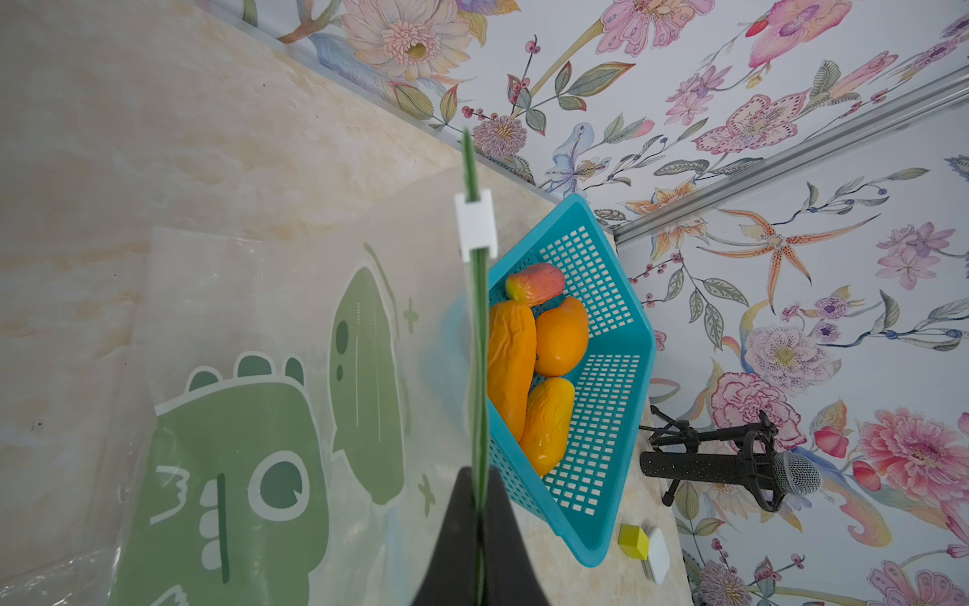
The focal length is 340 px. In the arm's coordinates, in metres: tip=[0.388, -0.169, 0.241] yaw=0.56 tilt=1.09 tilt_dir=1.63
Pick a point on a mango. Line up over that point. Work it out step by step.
Mango: pixel (536, 285)
Where the gripper would land: (272, 470)
Offset right in the picture ~ 0.260 m
Offset up in the picture ~ 0.206 m
Picture right, in the arm's axes = (cos(yaw), sin(yaw)) = (cos(0.56), sin(0.56)) = (0.847, 0.531)
Picture up, in the arm's axes = (-sin(yaw), cos(yaw)) = (-0.531, 0.847)
Move = offset right * picture right + offset up * picture up = 0.260 * (0.847, 0.531) + 0.206 * (-0.531, 0.847) = (0.111, 0.313) m
New position = tip + move = (0.388, -0.169) + (0.111, 0.313) = (0.499, 0.144) m
Distance to move = sqrt(0.111**2 + 0.313**2) = 0.332 m
Lined up before the move (within 0.02 m)? 0.332 >= 0.02, so no
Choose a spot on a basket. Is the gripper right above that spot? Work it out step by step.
Basket: pixel (573, 497)
Where the gripper would land: (272, 470)
Offset right in the picture ~ 0.291 m
Offset up in the picture ~ -0.030 m
Picture right, in the arm's axes = (cos(yaw), sin(yaw)) = (cos(0.56), sin(0.56)) = (0.847, 0.531)
Picture up, in the arm's axes = (-sin(yaw), cos(yaw)) = (-0.531, 0.847)
Move = offset right * picture right + offset up * picture up = 0.291 * (0.847, 0.531) + (-0.030) * (-0.531, 0.847) = (0.262, 0.129) m
New position = tip + move = (0.388, -0.169) + (0.262, 0.129) = (0.650, -0.040) m
Distance to move = sqrt(0.262**2 + 0.129**2) = 0.292 m
Lined up (within 0.02 m)? 0.292 >= 0.02, so no
